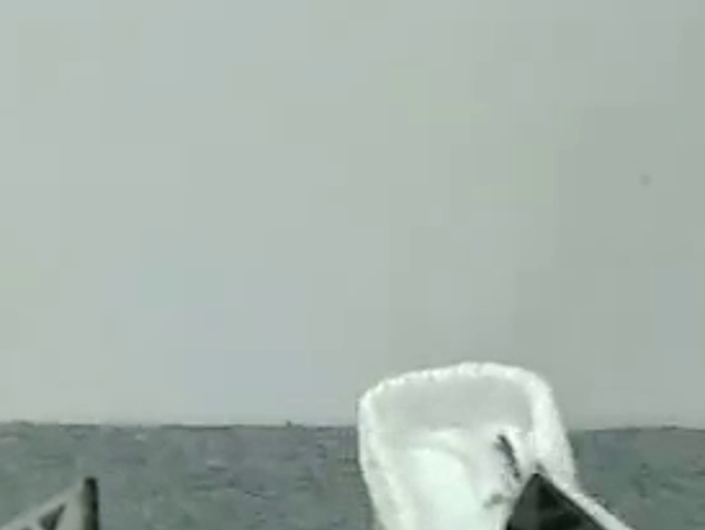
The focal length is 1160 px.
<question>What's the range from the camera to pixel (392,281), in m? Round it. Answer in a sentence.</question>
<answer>Looking through the camera, pixel (392,281) is about 0.52 m away.</answer>
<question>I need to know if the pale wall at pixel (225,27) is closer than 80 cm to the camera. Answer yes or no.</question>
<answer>Yes.</answer>
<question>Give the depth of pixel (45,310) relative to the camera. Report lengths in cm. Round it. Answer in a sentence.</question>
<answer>Along the camera's viewing axis, pixel (45,310) is 53 cm out.</answer>
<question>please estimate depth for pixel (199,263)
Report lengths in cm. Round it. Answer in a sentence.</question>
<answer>Relative to the camera, pixel (199,263) sits at a depth of 52 cm.</answer>
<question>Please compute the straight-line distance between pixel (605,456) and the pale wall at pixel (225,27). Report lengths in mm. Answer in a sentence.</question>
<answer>The direct distance between pixel (605,456) and the pale wall at pixel (225,27) works out to 244 mm.</answer>
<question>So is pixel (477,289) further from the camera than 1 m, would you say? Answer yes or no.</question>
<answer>No.</answer>
